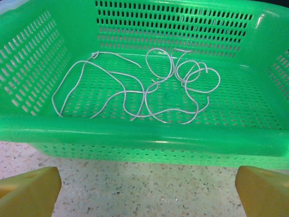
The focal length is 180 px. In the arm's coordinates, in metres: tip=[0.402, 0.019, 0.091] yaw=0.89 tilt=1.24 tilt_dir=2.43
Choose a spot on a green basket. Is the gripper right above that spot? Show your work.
Green basket: at (135, 129)
Spot straight below the gripper: (139, 216)
Error right in the picture: about -0.008 m
Error up in the picture: about 0.015 m
Picture right, in the arm's axes = (cos(yaw), sin(yaw)) = (cos(0.89), sin(0.89)) = (0.629, 0.777)
Picture up, in the arm's axes = (-sin(yaw), cos(yaw)) = (-0.777, 0.629)
Move = error right * picture right + error up * picture up = -0.008 * (0.629, 0.777) + 0.015 * (-0.777, 0.629) = (-0.017, 0.003) m
New position = tip + move = (0.402, 0.019) + (-0.017, 0.003) = (0.385, 0.022) m
Distance to move = sqrt((-0.017)^2 + 0.003^2) = 0.017 m
Lined up (within 0.02 m)? 0.017 < 0.02, so yes
